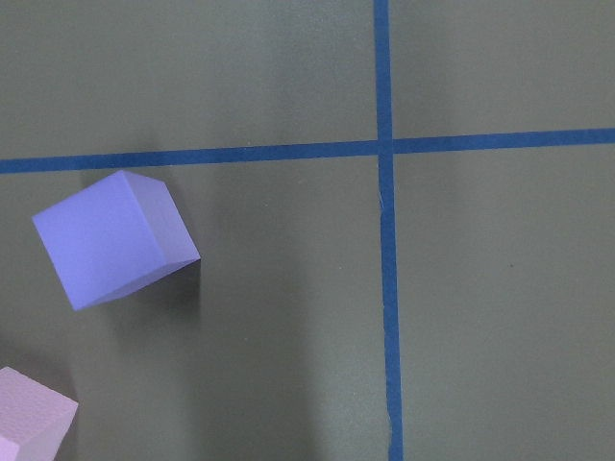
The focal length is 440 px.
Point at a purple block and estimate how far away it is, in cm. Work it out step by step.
Location: (114, 238)
Opposite edges: (53, 267), (176, 206)
Apparent span = √((176 − 53)² + (267 − 206)²) = 137 px
Physical span ≈ 8.4 cm
Depth = focal length × physical span / apparent span = 440 × 8.4 / 137 = 27.0 cm
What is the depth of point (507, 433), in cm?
30.7
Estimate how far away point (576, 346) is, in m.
0.30
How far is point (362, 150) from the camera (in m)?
0.31
